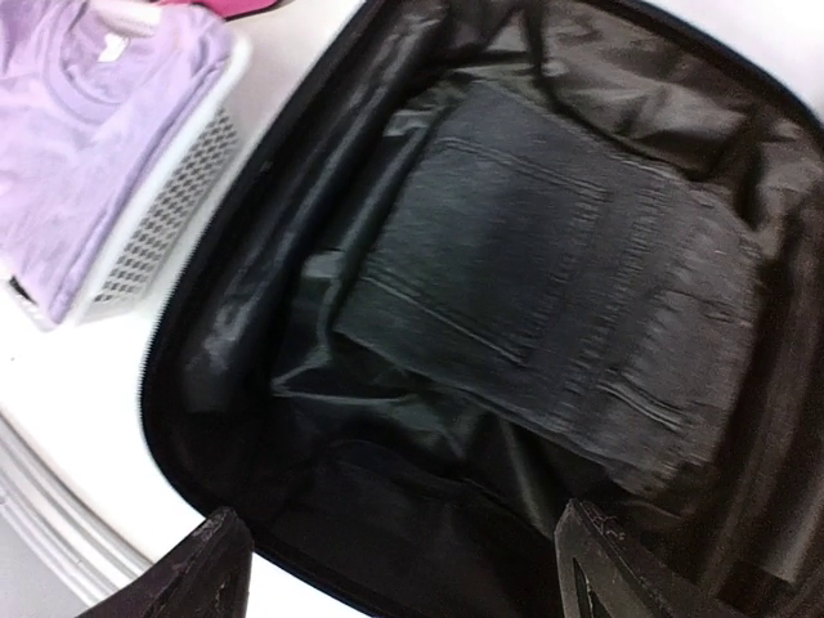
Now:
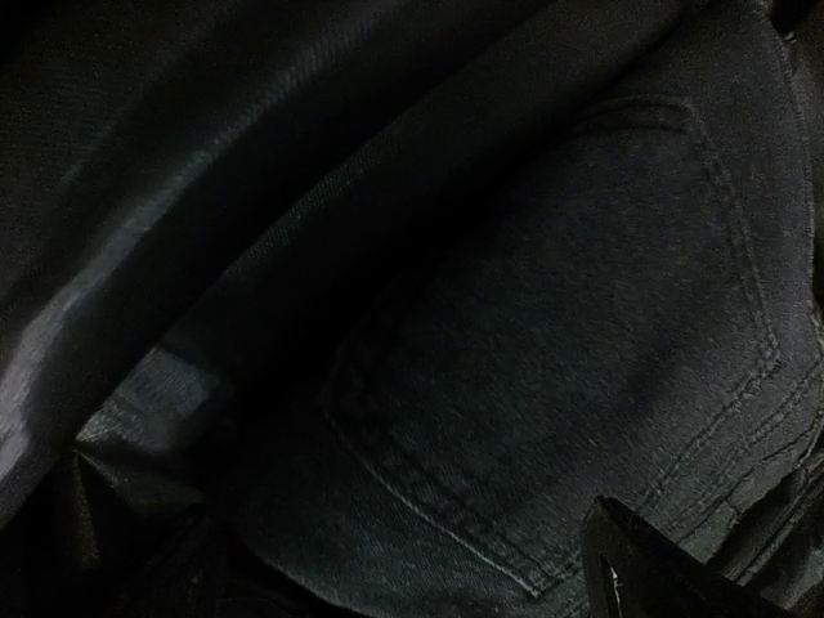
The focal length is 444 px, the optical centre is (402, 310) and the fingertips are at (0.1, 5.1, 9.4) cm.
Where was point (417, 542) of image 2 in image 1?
[414, 317]
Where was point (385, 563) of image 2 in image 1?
[406, 331]
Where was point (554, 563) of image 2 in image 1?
[515, 335]
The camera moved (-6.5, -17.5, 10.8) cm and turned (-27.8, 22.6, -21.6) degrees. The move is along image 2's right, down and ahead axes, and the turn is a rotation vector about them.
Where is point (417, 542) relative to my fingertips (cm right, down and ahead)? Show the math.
Match in image 1: (414, 317)
Lens distortion: large, but it has little effect on this depth
Corrected for the turn = (414, 317) rotated by (27.8, -22.6, 21.6) degrees = (265, 46)
Parallax in y = 46 - 542 = -496 px
Pixels from centre = 46 - 310 = -264 px
Depth = (focal length · move down - pixels from centre · move ahead) / parallax = (444 · (-17.5) - (-264) · 10.8) / (-496) = (-7770 - (-2851.2)) / (-496) = -4918.8 / (-496) = 9.9 cm
Right of the camera ≈ 0.4 cm
Down from the camera ≈ 5.7 cm
Offset = (right, down, depth) - fingertips = (0.4, 5.7, 9.9) - (0.1, 5.1, 9.4) = (0.3, 0.6, 0.5) cm
Between the fingers? yes
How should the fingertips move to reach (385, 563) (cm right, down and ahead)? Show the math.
Match in image 1: (406, 331)
Lens distortion: large, but it has little effect on this depth
Corrected for the turn = (406, 331) rotated by (27.8, -22.6, 21.6) degrees = (250, 58)
Parallax in y = 58 - 563 = -505 px
Pixels from centre = 58 - 310 = -252 px
Depth = (focal length · move down - pixels from centre · move ahead) / parallax = (444 · (-17.5) - (-252) · 10.8) / (-505) = (-7770 - (-2721.6)) / (-505) = -5048.4 / (-505) = 10.0 cm
Right of the camera ≈ -0.4 cm
Down from the camera ≈ 6.4 cm
Offset = (right, down, depth) - fingertips = (-0.4, 6.4, 10.0) - (0.1, 5.1, 9.4) = (-0.5, 1.3, 0.6) cm
Between the fingers? maybe
